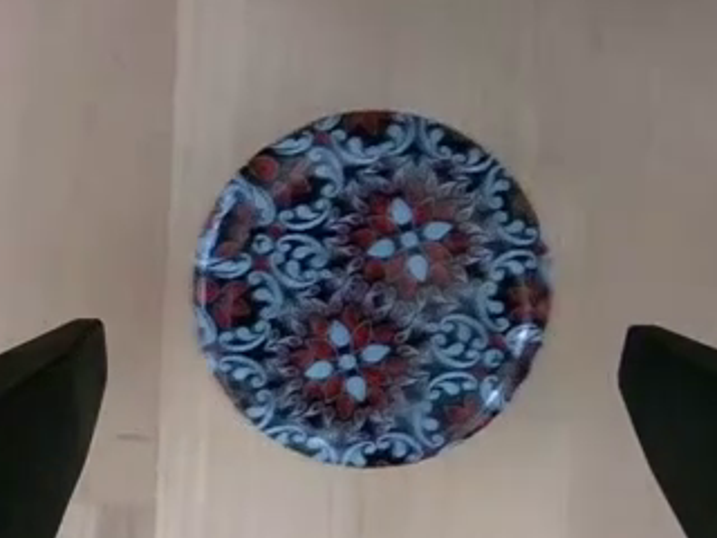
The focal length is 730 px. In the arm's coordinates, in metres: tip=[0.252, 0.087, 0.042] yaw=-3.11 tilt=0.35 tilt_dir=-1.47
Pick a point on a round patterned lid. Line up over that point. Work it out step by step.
Round patterned lid: pixel (373, 274)
Where the gripper would land: (355, 341)
Error right in the image ≈ 0.003 m
Error up in the image ≈ 0.011 m
Image right, in the arm's axes = (cos(yaw), sin(yaw)) = (cos(-3.11), sin(-3.11)) = (-1.000, -0.032)
Image up, in the arm's axes = (-sin(yaw), cos(yaw)) = (0.032, -1.000)
Move = error right · image right + error up · image up = 0.003 · (-1.000, -0.032) + 0.011 · (0.032, -1.000) = (-0.003, -0.011) m
New position = tip + move = (0.252, 0.087) + (-0.003, -0.011) = (0.249, 0.076) m
Distance to move = √((-0.003)² + (-0.011)²) = 0.011 m
Lined up before moving (within 0.02 m)? 0.011 < 0.02, so yes
